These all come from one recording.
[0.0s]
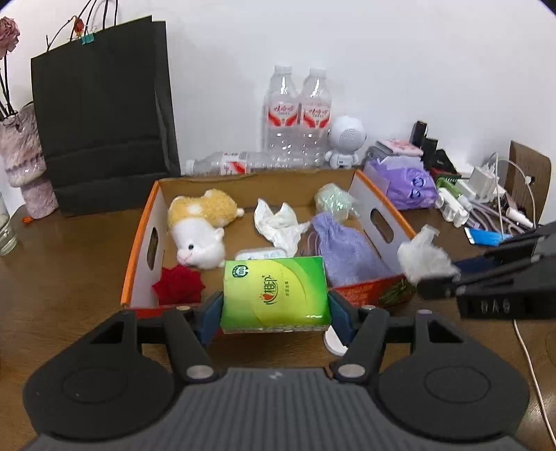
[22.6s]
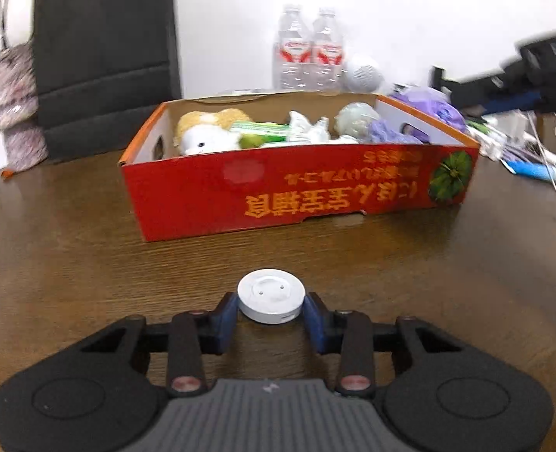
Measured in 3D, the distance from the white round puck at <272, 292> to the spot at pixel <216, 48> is 48.6 cm.
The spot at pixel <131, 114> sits 38.5 cm from the camera.
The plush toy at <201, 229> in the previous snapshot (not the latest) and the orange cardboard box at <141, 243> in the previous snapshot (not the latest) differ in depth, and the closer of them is the orange cardboard box.
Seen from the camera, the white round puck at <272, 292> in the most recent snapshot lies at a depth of 15.9 cm.
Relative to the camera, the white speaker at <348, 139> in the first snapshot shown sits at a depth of 47.9 cm.
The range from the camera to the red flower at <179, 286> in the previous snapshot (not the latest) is 26.5 cm.
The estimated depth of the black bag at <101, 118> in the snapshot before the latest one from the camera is 31.1 cm.
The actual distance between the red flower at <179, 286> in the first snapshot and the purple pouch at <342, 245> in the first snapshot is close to 20.0 cm.
